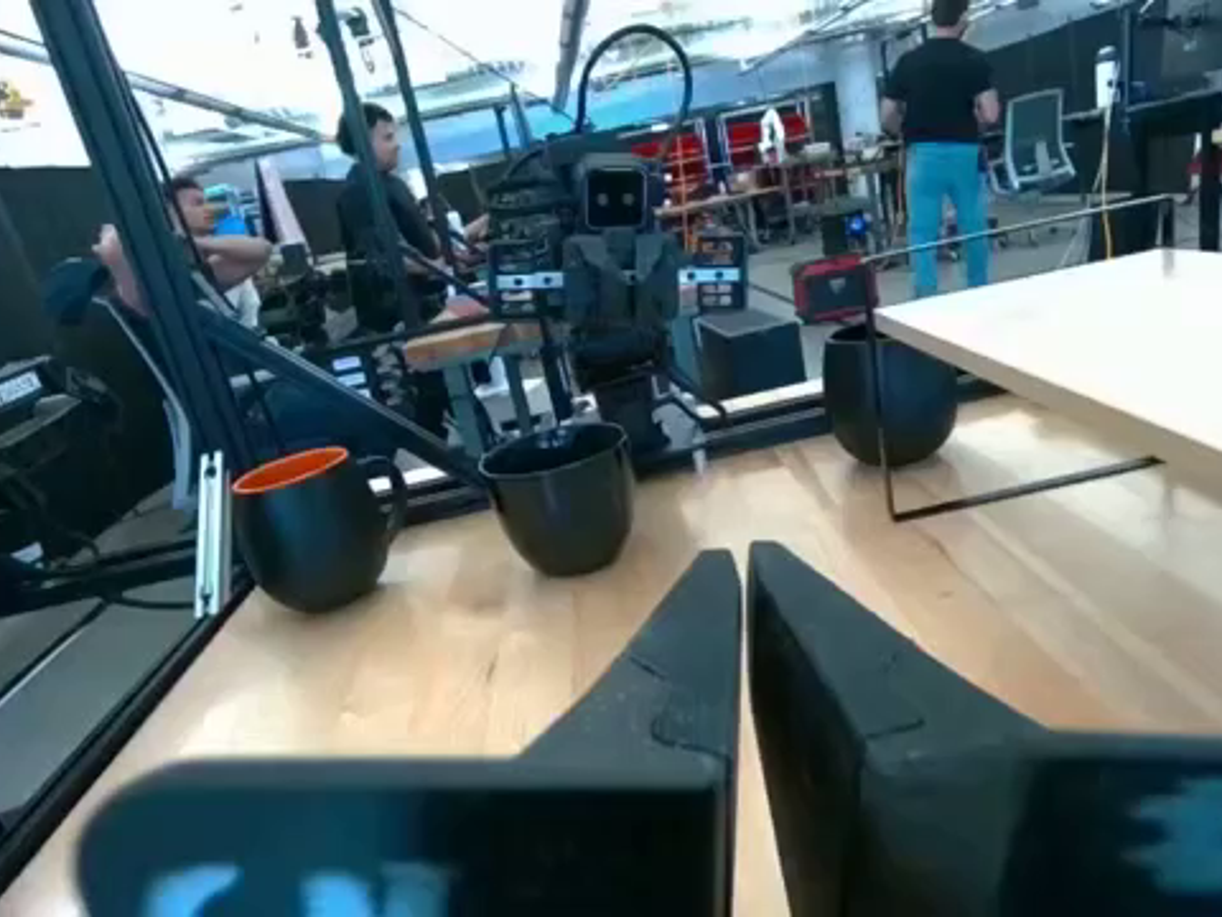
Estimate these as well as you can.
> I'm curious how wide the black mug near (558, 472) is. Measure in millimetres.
97 millimetres
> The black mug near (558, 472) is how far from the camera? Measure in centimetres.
55.4 centimetres
